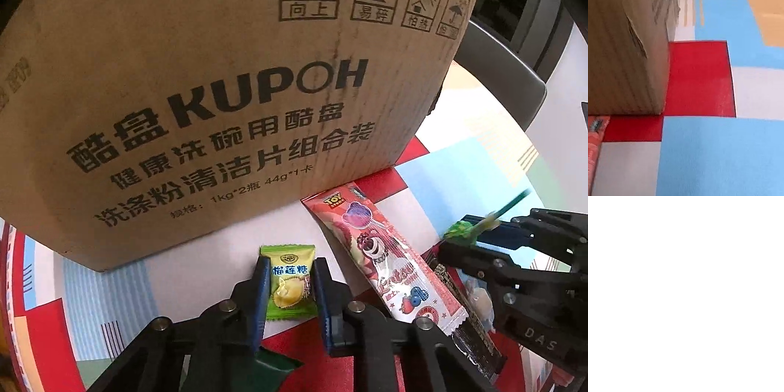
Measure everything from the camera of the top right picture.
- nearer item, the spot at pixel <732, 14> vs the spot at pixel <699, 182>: the spot at pixel <699, 182>
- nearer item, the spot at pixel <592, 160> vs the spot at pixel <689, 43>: the spot at pixel <592, 160>
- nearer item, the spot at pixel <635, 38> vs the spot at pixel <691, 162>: the spot at pixel <635, 38>
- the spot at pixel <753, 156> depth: 5.4 in
